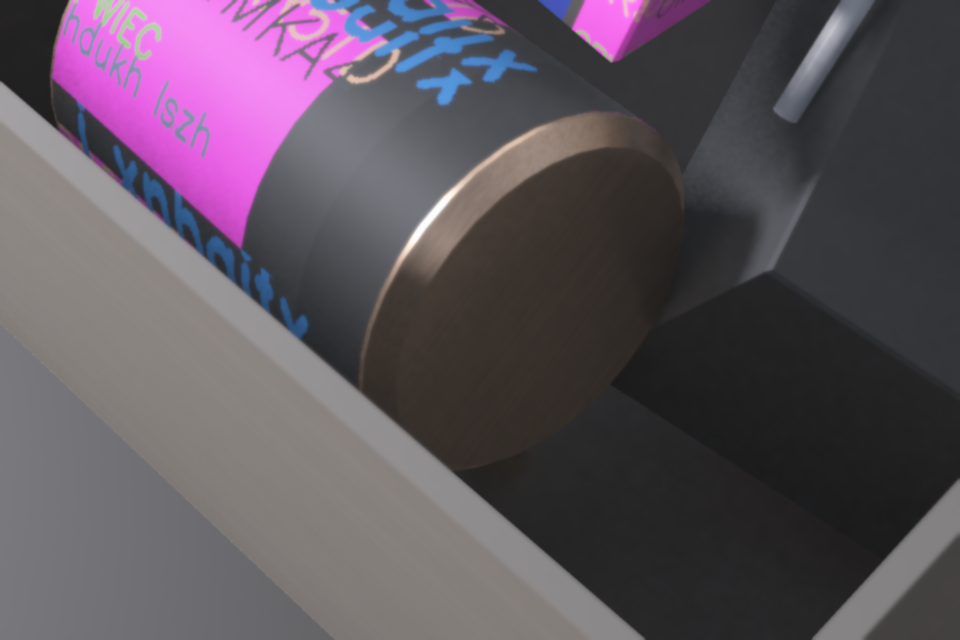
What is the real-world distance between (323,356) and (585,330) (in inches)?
1.98

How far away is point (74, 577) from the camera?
51.4 cm

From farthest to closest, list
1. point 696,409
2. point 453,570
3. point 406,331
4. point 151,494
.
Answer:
point 151,494 → point 696,409 → point 406,331 → point 453,570

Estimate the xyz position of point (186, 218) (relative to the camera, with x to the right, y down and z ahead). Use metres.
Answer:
(-0.053, -0.018, 0.380)

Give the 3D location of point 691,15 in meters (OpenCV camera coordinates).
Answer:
(0.057, -0.082, 0.562)

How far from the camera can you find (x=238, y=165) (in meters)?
0.365

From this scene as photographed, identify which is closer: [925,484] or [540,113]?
[540,113]

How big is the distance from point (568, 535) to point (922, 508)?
0.115 m

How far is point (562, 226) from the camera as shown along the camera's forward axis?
35.6 centimetres

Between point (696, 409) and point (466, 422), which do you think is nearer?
point (466, 422)

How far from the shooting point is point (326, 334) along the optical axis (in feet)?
1.160

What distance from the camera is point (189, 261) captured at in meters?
0.291

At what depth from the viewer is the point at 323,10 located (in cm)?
37.0

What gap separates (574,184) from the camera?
1.152ft

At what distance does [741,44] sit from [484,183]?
0.233 metres

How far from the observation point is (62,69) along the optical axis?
0.401m

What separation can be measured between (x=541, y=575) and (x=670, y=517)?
23.7cm

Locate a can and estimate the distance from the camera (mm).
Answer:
(391, 195), 343 mm
